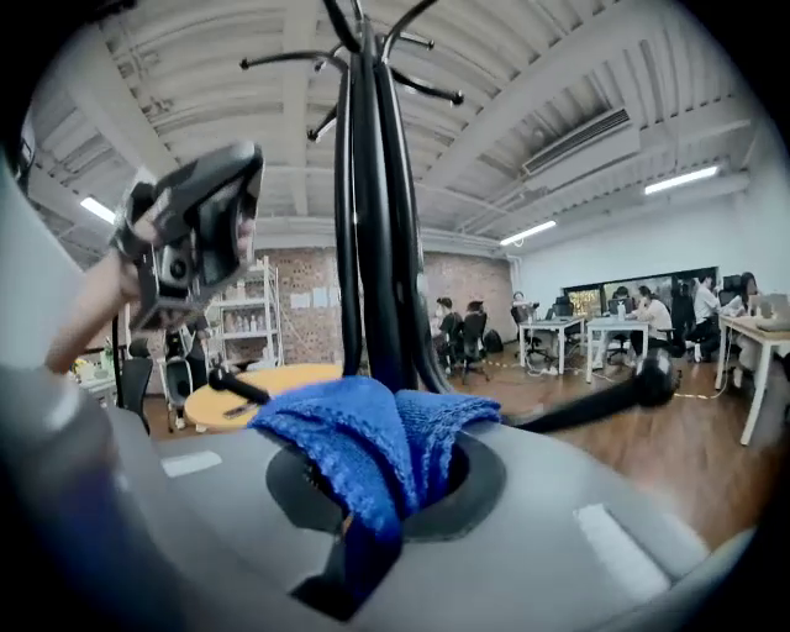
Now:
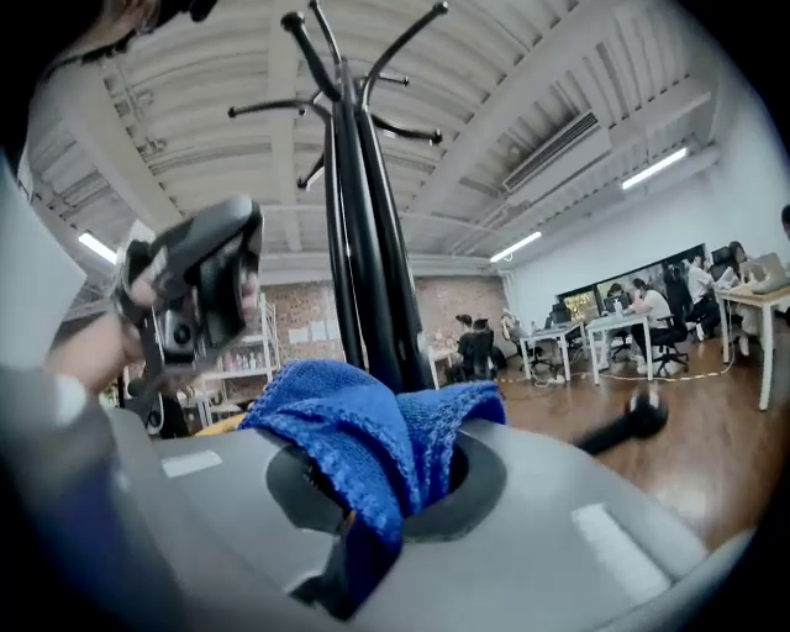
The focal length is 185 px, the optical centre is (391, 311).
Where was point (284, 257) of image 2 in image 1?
[290, 220]
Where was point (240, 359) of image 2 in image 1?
[240, 321]
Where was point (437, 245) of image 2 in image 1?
[448, 220]
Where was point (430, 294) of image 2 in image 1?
[435, 270]
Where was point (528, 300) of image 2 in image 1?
[533, 289]
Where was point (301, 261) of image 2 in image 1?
[307, 225]
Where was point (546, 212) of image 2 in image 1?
[563, 203]
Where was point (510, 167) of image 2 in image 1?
[532, 150]
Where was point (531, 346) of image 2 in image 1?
[529, 334]
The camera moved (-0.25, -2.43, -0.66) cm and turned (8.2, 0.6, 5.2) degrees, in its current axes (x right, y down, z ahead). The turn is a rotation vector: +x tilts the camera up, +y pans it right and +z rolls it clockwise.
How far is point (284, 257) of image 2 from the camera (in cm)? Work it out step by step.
Same point in image 1: (290, 220)
Lens distortion: too large to triangulate
Depth ≈ 269.4 cm
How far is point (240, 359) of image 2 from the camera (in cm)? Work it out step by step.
Same point in image 1: (240, 321)
Lens distortion: too large to triangulate
Depth ≈ 214.7 cm
